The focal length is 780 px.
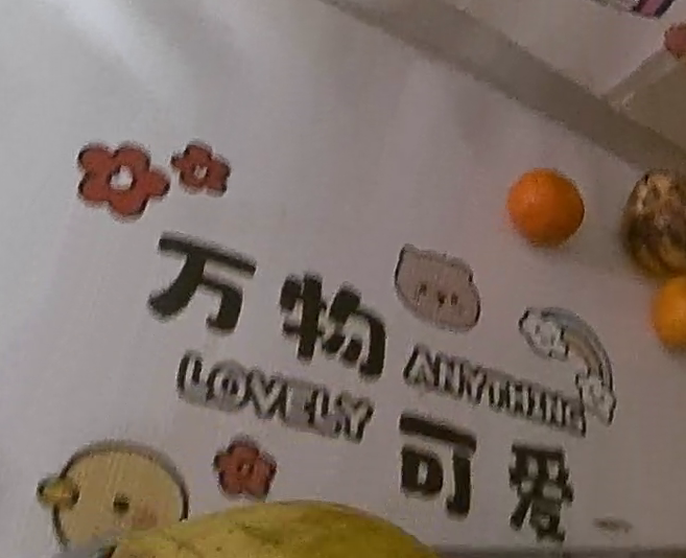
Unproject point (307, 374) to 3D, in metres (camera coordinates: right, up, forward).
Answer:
(-0.012, -0.031, 0.252)

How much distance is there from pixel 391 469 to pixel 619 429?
12.1cm

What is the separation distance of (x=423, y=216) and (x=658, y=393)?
5.49 inches

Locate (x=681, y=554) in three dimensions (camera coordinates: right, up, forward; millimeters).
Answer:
(141, -107, 281)

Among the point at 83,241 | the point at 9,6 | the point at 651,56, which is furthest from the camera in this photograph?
the point at 651,56

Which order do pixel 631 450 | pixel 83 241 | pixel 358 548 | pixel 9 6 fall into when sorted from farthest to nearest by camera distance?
pixel 631 450 → pixel 9 6 → pixel 83 241 → pixel 358 548

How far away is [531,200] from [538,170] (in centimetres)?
1.6

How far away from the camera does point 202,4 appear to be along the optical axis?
1.020ft

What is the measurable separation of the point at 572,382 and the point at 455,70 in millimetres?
162

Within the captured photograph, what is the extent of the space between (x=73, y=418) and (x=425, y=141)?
0.198 metres

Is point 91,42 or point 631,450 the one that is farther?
point 631,450

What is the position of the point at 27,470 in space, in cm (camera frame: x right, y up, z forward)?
(-8.6, -5.1, 19.4)

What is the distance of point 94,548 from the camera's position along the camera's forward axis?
0.590 ft

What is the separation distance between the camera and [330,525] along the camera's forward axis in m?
0.137

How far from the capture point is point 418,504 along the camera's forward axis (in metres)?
0.248

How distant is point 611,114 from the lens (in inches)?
15.20

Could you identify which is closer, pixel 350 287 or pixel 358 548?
pixel 358 548

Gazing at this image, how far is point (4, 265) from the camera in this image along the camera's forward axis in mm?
220

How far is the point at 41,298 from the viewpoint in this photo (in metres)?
0.220

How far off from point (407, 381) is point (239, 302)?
66mm

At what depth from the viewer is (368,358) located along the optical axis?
266 millimetres

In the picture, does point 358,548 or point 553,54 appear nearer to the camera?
point 358,548

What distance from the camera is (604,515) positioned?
0.287 m
